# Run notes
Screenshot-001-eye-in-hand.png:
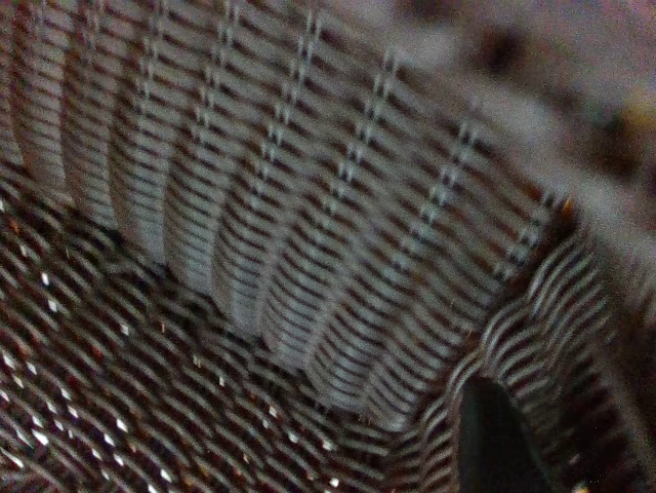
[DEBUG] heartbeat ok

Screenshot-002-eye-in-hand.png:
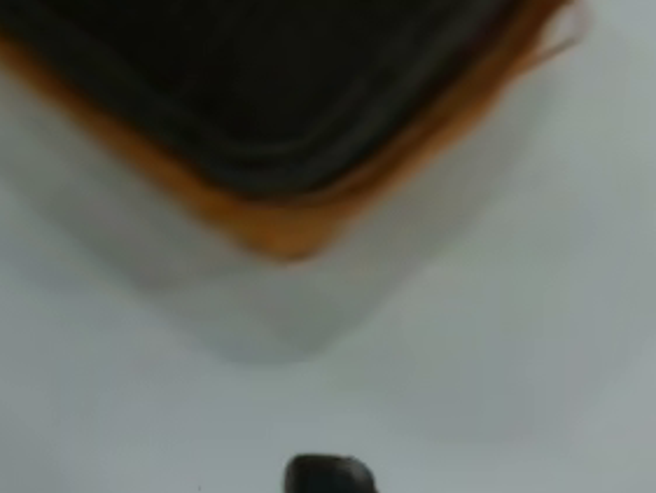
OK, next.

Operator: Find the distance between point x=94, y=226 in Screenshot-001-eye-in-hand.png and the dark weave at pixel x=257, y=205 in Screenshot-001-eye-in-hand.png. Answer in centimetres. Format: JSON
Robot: {"value_cm": 8.6}
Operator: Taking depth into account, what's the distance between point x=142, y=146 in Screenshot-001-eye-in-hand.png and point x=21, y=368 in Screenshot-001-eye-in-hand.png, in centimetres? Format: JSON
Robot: {"value_cm": 9.4}
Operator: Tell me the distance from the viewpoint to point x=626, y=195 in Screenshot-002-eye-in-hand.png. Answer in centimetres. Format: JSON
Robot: {"value_cm": 63.1}
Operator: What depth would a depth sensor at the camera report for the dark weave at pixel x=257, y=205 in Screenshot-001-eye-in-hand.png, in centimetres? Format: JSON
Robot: {"value_cm": 21.6}
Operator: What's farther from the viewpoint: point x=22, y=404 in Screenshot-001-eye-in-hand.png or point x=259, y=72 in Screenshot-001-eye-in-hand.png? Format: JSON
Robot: {"value": "point x=22, y=404 in Screenshot-001-eye-in-hand.png"}
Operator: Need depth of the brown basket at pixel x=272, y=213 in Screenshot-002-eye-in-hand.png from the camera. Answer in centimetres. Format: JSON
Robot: {"value_cm": 51.0}
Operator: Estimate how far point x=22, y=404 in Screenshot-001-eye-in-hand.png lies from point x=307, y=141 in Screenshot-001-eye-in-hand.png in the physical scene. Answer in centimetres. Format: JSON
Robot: {"value_cm": 14.2}
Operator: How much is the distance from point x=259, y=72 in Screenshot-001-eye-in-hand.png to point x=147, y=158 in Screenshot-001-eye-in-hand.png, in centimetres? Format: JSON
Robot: {"value_cm": 5.8}
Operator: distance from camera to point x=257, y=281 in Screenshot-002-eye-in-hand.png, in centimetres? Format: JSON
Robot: {"value_cm": 60.1}
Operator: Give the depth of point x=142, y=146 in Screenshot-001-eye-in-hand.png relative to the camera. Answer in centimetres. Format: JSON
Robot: {"value_cm": 22.6}
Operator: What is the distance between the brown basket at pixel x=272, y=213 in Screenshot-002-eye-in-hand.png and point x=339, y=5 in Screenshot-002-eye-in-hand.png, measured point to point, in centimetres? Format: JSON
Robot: {"value_cm": 13.0}
